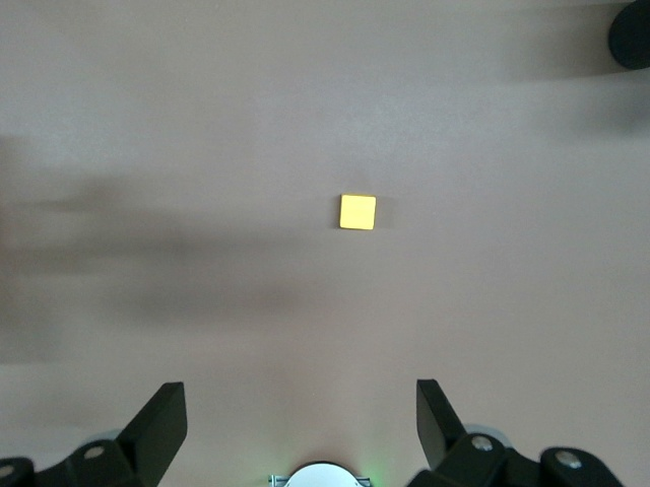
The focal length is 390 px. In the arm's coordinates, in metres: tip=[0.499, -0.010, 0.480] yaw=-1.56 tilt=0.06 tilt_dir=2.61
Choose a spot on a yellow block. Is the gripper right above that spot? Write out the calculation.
Yellow block: pixel (358, 207)
Spot straight below the gripper: (327, 230)
Offset right in the picture: about 0.046 m
Offset up in the picture: about 0.042 m
Picture right, in the arm's axes = (cos(yaw), sin(yaw)) = (cos(-1.56), sin(-1.56)) = (0.011, -1.000)
Picture up, in the arm's axes = (-sin(yaw), cos(yaw)) = (1.000, 0.011)
Move = offset right * picture right + offset up * picture up = 0.046 * (0.011, -1.000) + 0.042 * (1.000, 0.011) = (0.043, -0.046) m
New position = tip + move = (0.499, -0.010) + (0.043, -0.046) = (0.542, -0.056) m
Distance to move = sqrt(0.043^2 + (-0.046)^2) = 0.063 m
Lined up (within 0.02 m)? 0.063 >= 0.02, so no
